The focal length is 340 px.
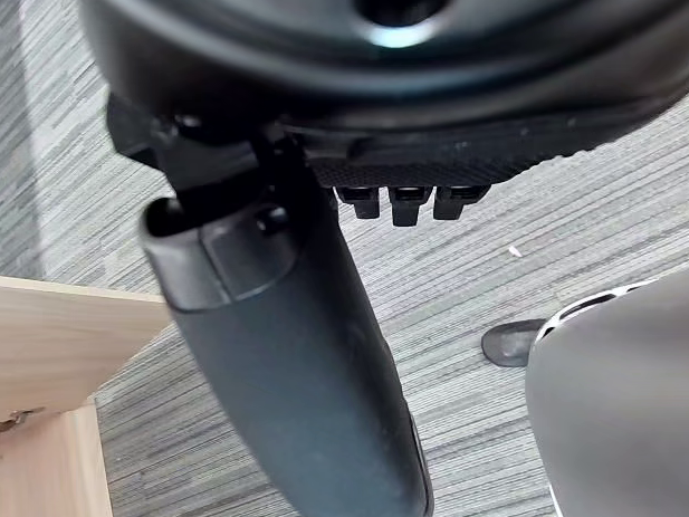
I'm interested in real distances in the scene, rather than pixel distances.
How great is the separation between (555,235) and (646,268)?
5.12 inches

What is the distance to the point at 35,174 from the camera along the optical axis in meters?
1.162

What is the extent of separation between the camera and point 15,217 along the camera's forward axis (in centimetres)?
116.0

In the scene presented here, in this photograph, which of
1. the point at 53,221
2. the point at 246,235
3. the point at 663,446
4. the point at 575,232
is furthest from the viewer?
the point at 53,221

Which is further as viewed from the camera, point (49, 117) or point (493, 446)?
point (49, 117)

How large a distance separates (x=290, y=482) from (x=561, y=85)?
79mm

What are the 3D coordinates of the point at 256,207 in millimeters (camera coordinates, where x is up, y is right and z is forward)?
(7, -12, 47)

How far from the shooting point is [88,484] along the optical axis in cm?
79.3

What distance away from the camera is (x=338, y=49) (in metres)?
0.040

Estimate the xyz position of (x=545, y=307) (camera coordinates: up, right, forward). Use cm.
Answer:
(-8.0, 32.5, 53.1)

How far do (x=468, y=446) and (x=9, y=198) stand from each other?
1.608 meters

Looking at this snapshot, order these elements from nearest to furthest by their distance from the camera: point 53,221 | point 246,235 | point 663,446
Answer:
point 246,235
point 663,446
point 53,221

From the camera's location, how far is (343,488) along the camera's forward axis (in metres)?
0.064

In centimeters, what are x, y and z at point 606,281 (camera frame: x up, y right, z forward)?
(-3.7, 40.5, 50.5)

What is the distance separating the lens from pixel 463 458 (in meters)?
0.544

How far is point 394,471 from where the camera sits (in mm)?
67

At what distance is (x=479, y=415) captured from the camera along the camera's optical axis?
54.5cm

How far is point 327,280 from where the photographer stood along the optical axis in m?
0.054

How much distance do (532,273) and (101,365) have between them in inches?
34.77

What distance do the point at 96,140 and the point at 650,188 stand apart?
4.505ft

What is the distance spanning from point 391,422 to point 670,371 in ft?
0.422

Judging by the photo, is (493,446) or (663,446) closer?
(663,446)

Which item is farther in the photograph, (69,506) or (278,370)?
(69,506)
